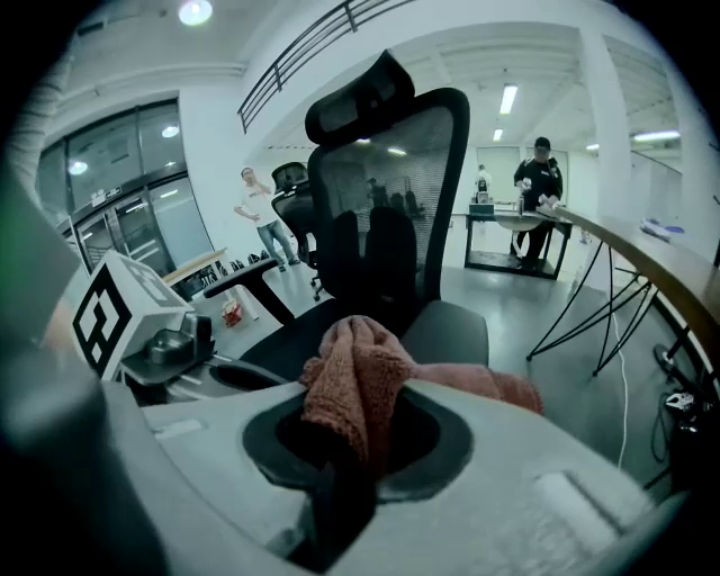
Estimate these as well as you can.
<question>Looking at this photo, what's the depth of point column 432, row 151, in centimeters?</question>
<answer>Approximately 26.7 centimeters.</answer>
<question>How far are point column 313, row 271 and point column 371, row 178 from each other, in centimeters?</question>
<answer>Approximately 215.2 centimeters.</answer>
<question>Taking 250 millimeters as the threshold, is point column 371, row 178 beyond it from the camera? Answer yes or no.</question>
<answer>yes</answer>
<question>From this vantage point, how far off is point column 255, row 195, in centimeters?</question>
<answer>Maybe 221.8 centimeters.</answer>
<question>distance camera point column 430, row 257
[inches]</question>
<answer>Around 13.3 inches.</answer>
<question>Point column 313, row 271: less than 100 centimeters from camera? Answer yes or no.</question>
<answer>no</answer>
